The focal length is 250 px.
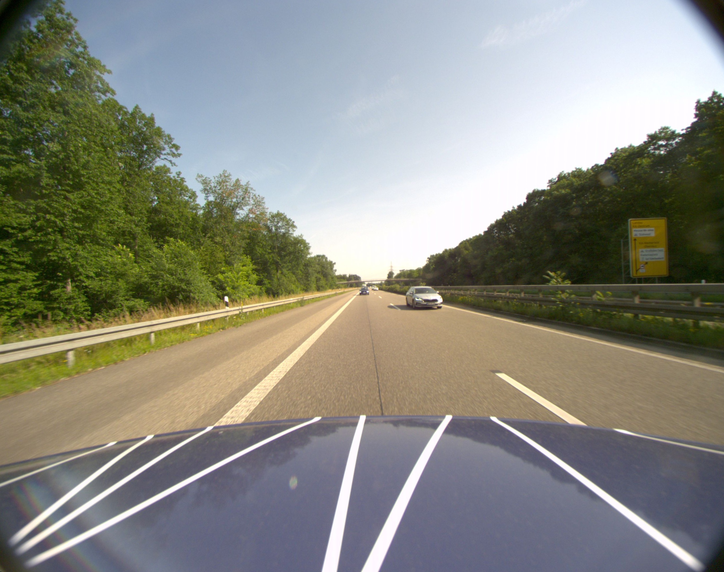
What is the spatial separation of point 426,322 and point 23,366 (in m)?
11.1

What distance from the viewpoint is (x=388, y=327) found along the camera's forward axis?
33.4ft

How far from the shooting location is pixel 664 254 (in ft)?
67.3

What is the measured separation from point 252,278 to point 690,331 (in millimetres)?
57640

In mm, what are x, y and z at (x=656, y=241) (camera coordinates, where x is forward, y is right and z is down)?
(20511, 23677, -3790)

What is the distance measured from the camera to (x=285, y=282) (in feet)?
221

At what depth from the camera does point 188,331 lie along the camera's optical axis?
898 centimetres

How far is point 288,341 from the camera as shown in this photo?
8185mm

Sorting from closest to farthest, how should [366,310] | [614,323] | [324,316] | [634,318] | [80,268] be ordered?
[634,318], [614,323], [324,316], [366,310], [80,268]

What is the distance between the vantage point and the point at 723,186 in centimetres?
2552

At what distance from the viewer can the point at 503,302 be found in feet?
44.3

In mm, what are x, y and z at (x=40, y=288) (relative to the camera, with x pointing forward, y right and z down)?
(22178, -28127, -76)

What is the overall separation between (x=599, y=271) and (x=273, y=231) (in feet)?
237

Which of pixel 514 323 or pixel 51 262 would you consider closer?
pixel 514 323

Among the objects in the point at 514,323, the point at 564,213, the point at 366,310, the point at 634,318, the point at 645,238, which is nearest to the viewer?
the point at 634,318

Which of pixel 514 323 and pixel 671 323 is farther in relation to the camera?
pixel 514 323

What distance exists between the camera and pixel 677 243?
102 feet

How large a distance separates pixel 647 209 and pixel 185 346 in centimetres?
6404

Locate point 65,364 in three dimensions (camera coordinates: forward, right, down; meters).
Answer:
(5.16, -6.04, 1.52)

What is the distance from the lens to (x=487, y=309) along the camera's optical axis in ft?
46.0

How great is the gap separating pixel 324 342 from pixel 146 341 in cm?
532

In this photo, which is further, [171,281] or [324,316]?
[171,281]

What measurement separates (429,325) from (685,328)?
260 inches
